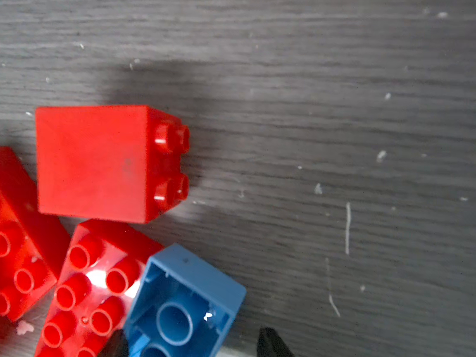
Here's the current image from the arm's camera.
Q1. The light blue lego at column 186, row 306 stays put; if you carried the red lego at column 109, row 151 there, would you move it right or left across the image?
A1. right

Q2. In the picture, does the path from the light blue lego at column 186, row 306 to the red lego at column 109, row 151 go down or up?
A2. up

